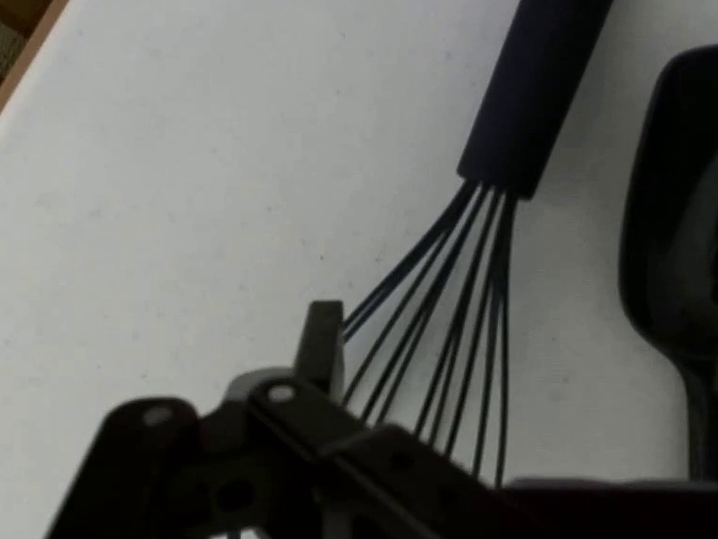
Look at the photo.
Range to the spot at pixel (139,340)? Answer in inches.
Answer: 8.6 in
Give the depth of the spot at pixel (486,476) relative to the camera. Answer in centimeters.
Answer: 21.0 cm
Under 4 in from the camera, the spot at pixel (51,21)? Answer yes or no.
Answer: No
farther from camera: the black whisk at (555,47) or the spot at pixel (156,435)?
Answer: The black whisk at (555,47)
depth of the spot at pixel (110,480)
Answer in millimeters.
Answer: 95 mm
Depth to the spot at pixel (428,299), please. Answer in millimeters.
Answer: 204 mm
